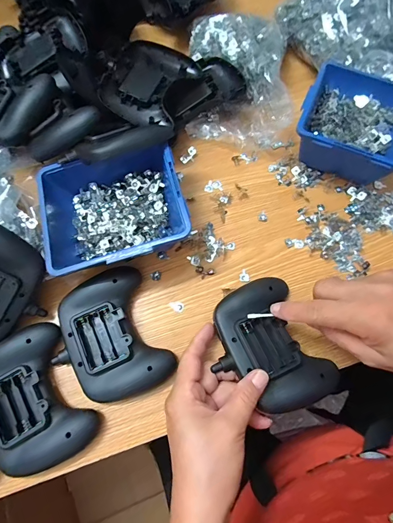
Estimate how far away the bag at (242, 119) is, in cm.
39.5
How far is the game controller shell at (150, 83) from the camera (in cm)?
36.6
